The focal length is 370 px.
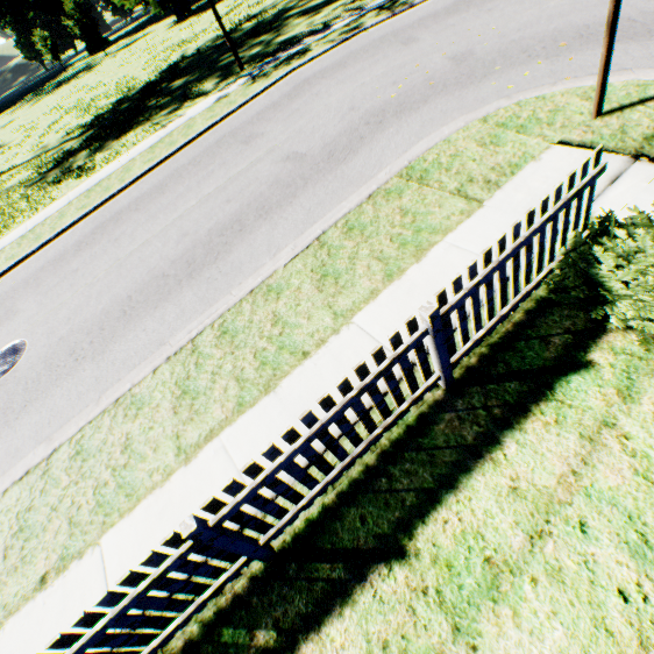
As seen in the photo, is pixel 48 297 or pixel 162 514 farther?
pixel 48 297

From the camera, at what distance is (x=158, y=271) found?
26.2ft

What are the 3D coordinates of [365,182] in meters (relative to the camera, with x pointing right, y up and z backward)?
(0.75, 2.77, -7.19)

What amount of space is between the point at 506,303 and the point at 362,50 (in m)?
11.7

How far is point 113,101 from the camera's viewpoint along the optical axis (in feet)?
78.2

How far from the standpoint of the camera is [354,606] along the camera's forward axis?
3124 millimetres

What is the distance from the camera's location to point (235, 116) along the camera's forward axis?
41.6ft

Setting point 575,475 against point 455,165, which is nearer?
point 575,475

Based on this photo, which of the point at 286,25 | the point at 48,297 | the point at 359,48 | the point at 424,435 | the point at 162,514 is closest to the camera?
the point at 424,435

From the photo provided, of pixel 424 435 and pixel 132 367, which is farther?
pixel 132 367

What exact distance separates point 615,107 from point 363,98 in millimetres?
5753

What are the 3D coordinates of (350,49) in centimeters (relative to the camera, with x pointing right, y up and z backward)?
(80, 919, -1250)

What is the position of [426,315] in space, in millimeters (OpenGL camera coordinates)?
(831, 89, -3110)

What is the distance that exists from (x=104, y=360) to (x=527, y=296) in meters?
6.84

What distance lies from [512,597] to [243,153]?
10851 millimetres

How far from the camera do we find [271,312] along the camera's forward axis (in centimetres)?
568

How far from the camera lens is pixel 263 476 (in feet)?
9.65

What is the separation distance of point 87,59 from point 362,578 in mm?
75748

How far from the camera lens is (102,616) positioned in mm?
2697

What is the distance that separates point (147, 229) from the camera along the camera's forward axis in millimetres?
9561

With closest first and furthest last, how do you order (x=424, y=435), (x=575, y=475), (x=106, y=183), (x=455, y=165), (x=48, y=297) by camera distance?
(x=575, y=475) < (x=424, y=435) < (x=455, y=165) < (x=48, y=297) < (x=106, y=183)

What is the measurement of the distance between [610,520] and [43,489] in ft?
21.6

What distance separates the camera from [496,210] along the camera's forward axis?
528cm
